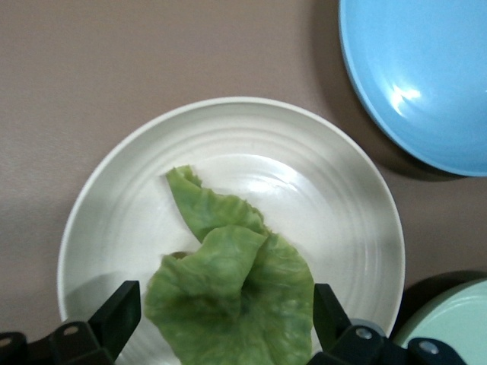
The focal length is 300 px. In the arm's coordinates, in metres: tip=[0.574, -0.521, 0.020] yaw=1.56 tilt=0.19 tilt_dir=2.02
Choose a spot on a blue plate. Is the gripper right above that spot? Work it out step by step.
Blue plate: at (415, 53)
Spot straight below the gripper: (226, 295)
Offset right in the image ≈ 0.134 m
Offset up in the image ≈ 0.150 m
Image right, in the arm's axes = (cos(yaw), sin(yaw)) = (cos(1.56), sin(1.56)) = (0.011, 1.000)
Image up, in the arm's axes = (-sin(yaw), cos(yaw)) = (-1.000, 0.011)
Move = offset right * image right + offset up * image up = 0.134 * (0.011, 1.000) + 0.150 * (-1.000, 0.011) = (-0.149, 0.136) m
Target = tip + move = (0.574, -0.521) + (-0.149, 0.136) = (0.425, -0.385) m
Length of the move = sqrt((-0.149)^2 + 0.136^2) = 0.202 m
Lined up (within 0.02 m)? 0.202 >= 0.02, so no
